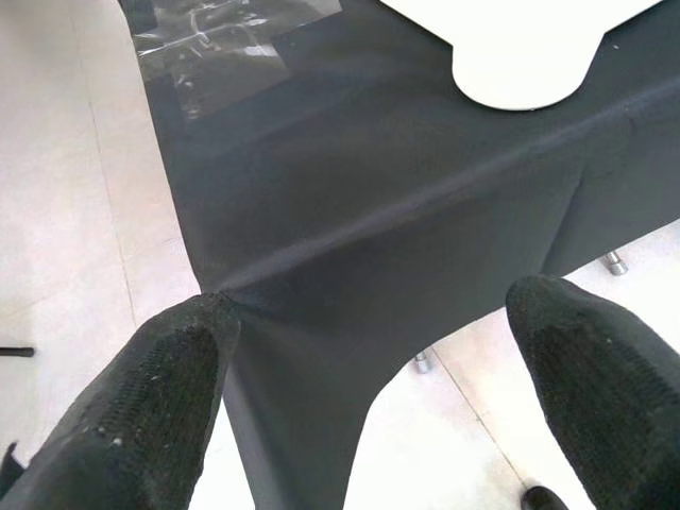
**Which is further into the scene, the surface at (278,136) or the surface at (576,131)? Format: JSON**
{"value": "surface at (278,136)"}

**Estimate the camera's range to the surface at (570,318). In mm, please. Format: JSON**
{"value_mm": 77}

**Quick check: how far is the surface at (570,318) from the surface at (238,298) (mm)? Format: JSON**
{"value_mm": 148}

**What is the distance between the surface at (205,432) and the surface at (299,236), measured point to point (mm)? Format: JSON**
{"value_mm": 128}

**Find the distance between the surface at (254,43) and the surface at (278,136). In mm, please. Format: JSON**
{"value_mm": 92}

